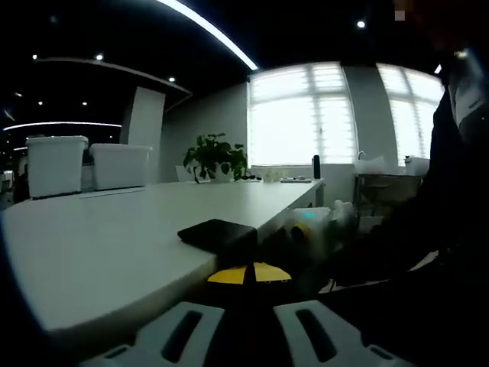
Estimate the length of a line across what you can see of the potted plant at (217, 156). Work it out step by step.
Actual size ~ 39.0 cm
Endpoints: (184, 158), (245, 156)
Size in the image = sqrt((245 - 184)**2 + (158 - 156)**2) = 61 px
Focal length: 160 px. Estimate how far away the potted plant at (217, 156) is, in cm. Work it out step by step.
Depth = focal length * actual size / size in the image = 160 * 39.0 / 61 = 102.3 cm
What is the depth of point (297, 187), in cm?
57.2
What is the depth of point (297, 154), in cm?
229.8
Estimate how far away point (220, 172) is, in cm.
96.5
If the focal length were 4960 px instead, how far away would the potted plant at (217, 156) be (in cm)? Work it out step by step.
Depth = focal length * actual size / size in the image = 4960 * 39.0 / 61 = 3171.1 cm
